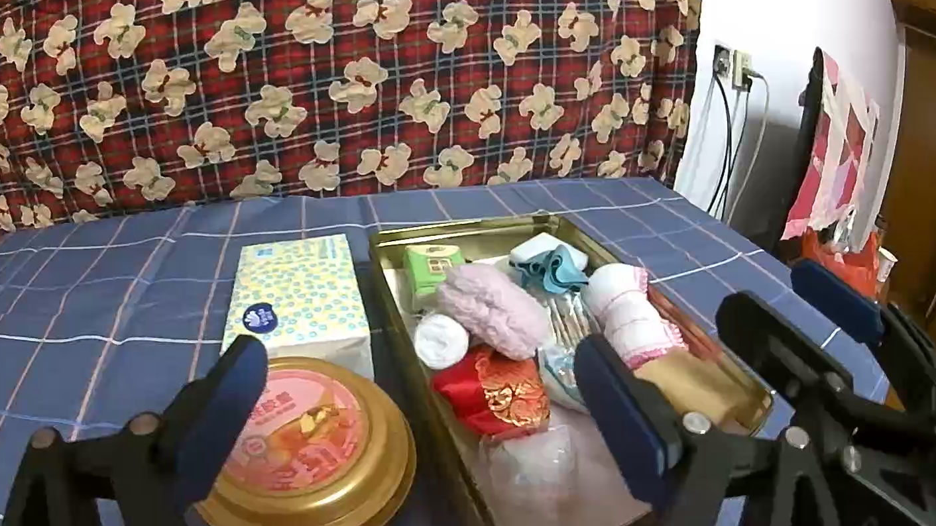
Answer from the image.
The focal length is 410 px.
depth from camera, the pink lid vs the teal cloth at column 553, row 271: closer
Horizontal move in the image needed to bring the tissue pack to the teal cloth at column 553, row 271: right.
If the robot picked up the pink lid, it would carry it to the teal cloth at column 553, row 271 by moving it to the right in the frame.
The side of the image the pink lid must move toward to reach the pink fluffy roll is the right.
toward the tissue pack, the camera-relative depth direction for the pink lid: farther
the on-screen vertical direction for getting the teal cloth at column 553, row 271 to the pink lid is down
